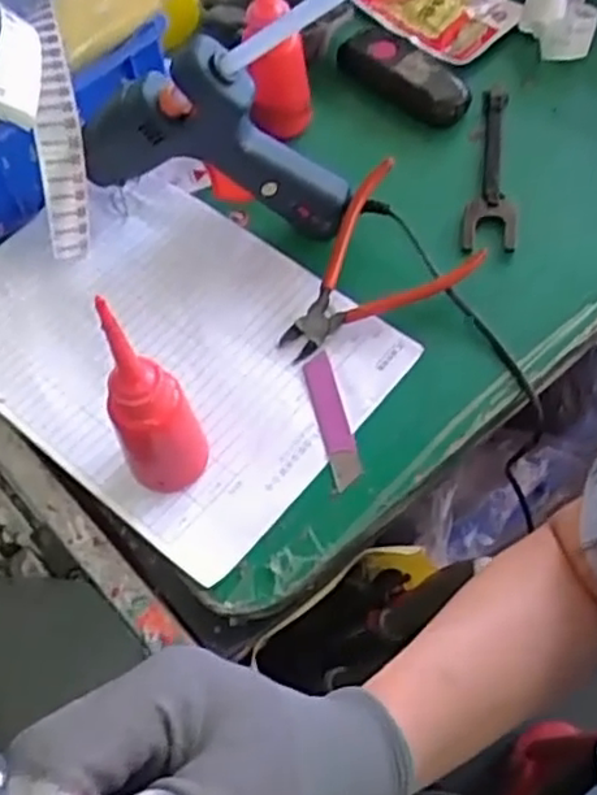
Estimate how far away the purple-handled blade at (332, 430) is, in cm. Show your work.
Opposite edges: (313, 355), (352, 483)
True size parallel to the image plane ≈ 8.6 cm
Apparent size = √((352 - 313)² + (483 - 355)²) = 134 px
Focal length ≈ 820 px
Distance from the camera = focal length × true size / apparent size = 820 × 8.6 / 134 = 52.6 cm
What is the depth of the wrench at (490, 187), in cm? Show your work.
Opposite edges: (504, 91), (504, 250)
True size parallel to the image plane ≈ 11.9 cm
Apparent size = 250 - 91 = 159 px
Distance from the camera = focal length × true size / apparent size = 820 × 11.9 / 159 = 61.4 cm
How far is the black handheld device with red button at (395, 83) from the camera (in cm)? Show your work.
Opposite edges: (344, 40), (463, 115)
True size parallel to the image plane ≈ 11.0 cm
Apparent size = √((463 - 344)² + (115 - 40)²) = 141 px
Distance from the camera = focal length × true size / apparent size = 820 × 11.0 / 141 = 64.0 cm
